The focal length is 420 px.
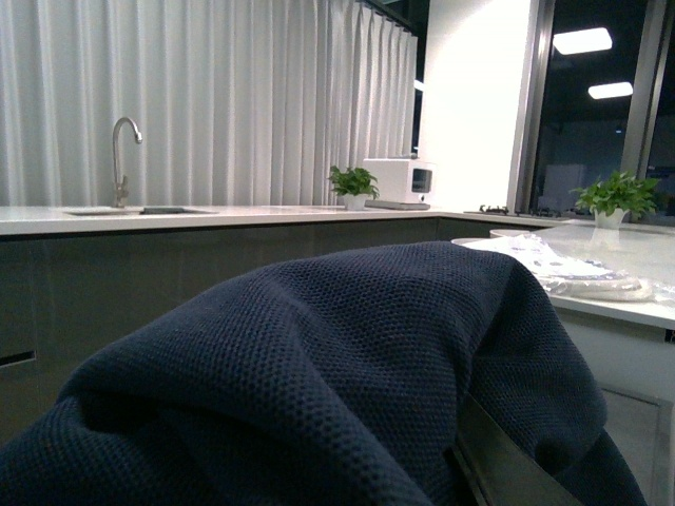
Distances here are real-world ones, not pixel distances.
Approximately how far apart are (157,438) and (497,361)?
70 millimetres

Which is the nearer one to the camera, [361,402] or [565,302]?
[361,402]

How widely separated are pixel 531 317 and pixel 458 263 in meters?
0.02

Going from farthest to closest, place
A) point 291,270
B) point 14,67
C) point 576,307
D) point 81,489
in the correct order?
1. point 14,67
2. point 576,307
3. point 291,270
4. point 81,489

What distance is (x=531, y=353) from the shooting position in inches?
3.76

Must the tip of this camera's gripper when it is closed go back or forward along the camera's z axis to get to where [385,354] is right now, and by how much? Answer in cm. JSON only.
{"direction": "back", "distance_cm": 2.9}

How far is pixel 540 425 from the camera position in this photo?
0.09 m

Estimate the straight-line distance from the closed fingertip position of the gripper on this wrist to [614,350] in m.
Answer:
0.69

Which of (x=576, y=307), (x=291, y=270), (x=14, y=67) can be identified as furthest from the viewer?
(x=14, y=67)

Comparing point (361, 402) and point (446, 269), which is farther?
point (446, 269)

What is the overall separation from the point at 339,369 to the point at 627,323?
71.2cm

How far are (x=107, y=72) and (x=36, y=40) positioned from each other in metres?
0.28

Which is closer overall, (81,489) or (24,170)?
(81,489)

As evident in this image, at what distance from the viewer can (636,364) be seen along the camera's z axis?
61.9cm

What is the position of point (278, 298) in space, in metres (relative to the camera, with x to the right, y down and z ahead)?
(-0.011, 0.007, 0.075)

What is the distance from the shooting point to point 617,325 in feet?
2.08

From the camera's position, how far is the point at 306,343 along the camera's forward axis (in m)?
0.07

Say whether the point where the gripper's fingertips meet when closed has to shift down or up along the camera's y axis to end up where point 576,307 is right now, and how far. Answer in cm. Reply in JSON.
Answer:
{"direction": "down", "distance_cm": 5.6}

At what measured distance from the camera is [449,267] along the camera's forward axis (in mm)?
89

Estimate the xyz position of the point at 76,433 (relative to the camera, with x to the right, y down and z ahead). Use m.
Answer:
(-0.042, 0.028, 0.067)

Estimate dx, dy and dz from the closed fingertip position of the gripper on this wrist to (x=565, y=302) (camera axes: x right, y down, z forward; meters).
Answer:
(0.358, 0.048, 0.570)

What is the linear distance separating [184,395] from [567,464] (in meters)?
0.09

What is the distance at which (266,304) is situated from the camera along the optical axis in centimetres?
7.4

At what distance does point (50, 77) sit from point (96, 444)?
2264mm

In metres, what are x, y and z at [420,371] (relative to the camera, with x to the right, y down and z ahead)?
(0.014, 0.019, 0.072)

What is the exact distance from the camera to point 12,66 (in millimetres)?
1711

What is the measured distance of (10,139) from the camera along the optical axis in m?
1.73
